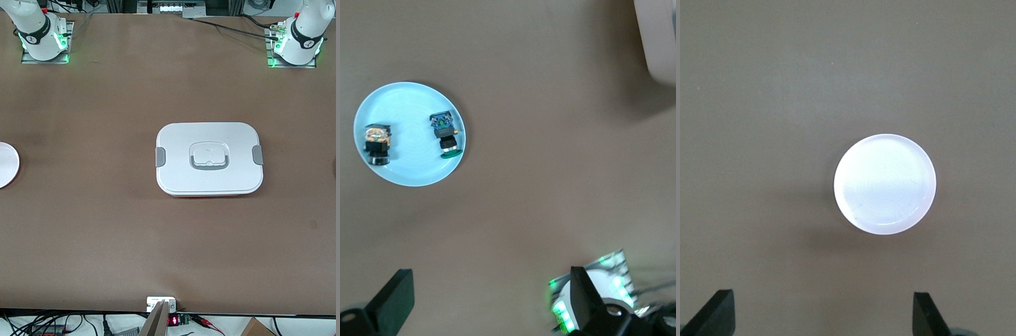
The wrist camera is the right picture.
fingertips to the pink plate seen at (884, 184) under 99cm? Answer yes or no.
yes
